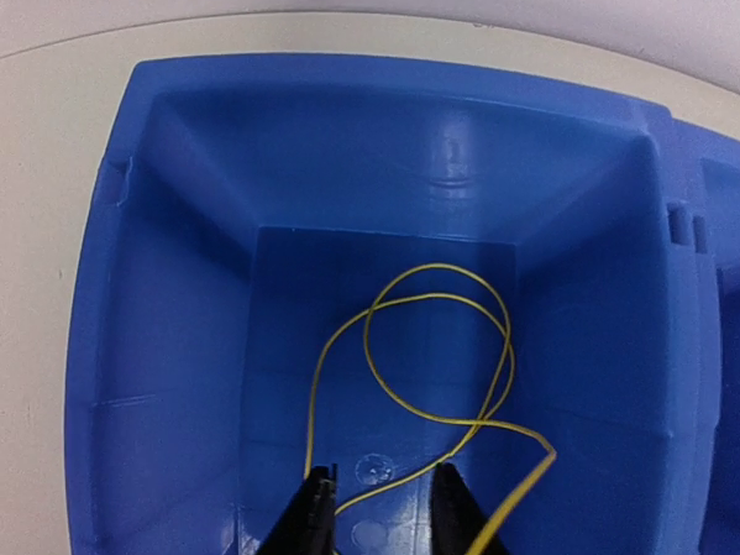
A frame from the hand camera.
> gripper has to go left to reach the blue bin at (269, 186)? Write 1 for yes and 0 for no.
1
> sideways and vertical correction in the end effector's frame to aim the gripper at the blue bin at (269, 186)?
left: 4.1cm, up: 5.2cm
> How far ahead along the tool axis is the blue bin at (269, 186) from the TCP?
8.4cm
